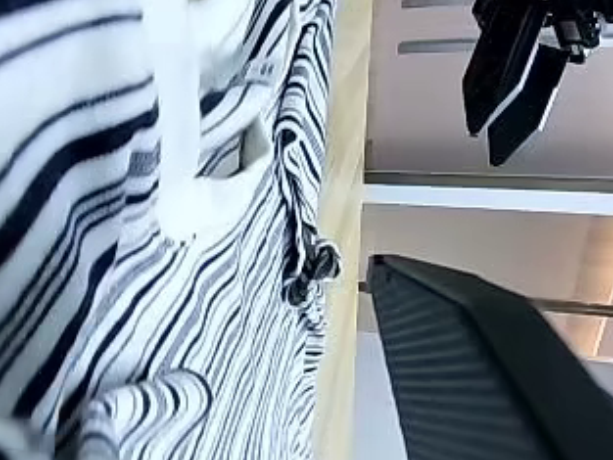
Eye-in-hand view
The camera sees the point at column 185, row 32 at a depth of 11.8 centimetres.
The distance between the camera and the point at column 57, row 116 comes out to 8.0 centimetres.
A string stretched from the point at column 59, row 40 to the point at column 89, row 429 would measure 6.6 centimetres.
From the lens, the point at column 89, row 429 is about 10.1 centimetres away.
Of the point at column 59, row 40 and the point at column 241, row 77, the camera is closer to the point at column 59, row 40.
Measured point to point, the point at column 486, row 77 and the point at column 83, row 77 are 29.0 centimetres apart.
distance from the point at column 185, row 32 to the point at column 57, row 116 is roughly 4.6 centimetres
